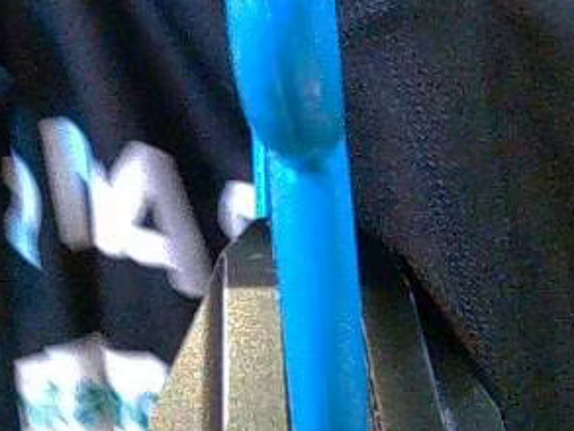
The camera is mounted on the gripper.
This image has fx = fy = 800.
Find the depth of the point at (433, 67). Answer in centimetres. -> around 9.1 cm
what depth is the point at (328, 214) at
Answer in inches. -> around 2.4 in
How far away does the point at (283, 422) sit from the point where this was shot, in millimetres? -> around 70 mm
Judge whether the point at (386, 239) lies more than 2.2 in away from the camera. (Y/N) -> Y
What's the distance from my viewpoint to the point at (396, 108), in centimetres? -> around 9.1 cm
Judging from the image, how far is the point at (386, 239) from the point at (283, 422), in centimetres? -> around 2.7 cm
